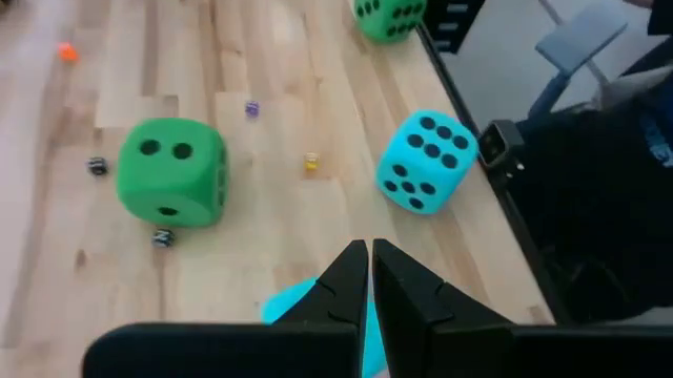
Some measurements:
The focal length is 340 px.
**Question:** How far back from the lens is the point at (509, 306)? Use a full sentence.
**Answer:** The depth of the point at (509, 306) is 13.7 inches.

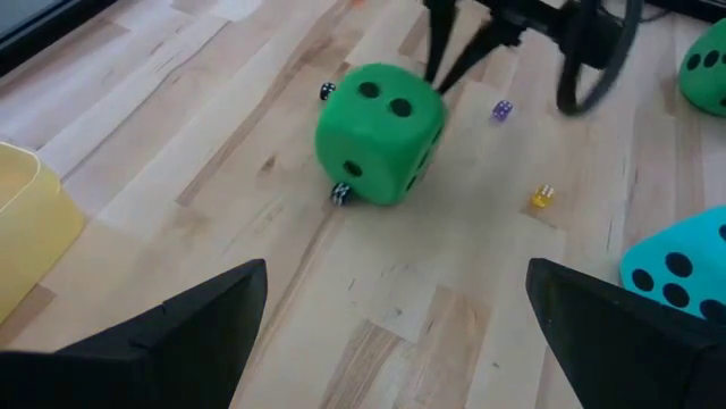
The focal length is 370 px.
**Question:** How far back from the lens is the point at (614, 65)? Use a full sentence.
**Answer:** The depth of the point at (614, 65) is 9.5 inches.

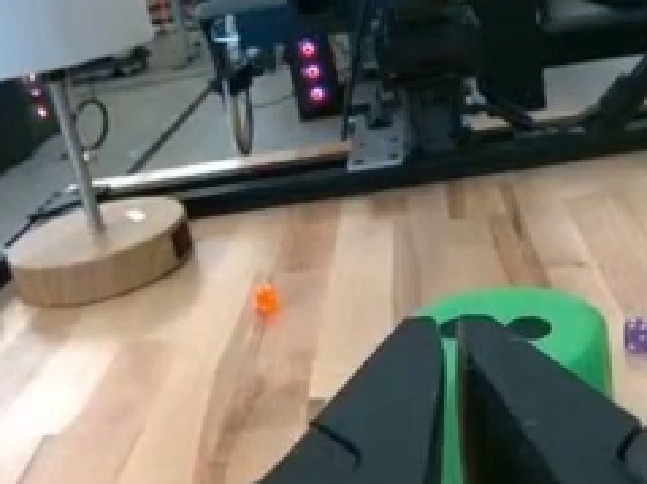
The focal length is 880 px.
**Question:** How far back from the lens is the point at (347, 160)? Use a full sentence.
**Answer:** The depth of the point at (347, 160) is 32.1 inches.

